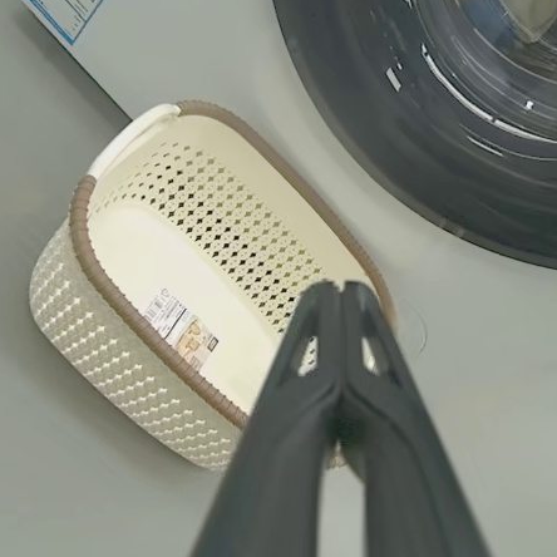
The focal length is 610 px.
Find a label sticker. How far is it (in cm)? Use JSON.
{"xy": [191, 330], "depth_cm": 56.6}
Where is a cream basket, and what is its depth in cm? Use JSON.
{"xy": [196, 240], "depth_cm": 60.6}
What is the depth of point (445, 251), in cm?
55.4
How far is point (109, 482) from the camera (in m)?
0.46
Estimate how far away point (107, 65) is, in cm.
57.3
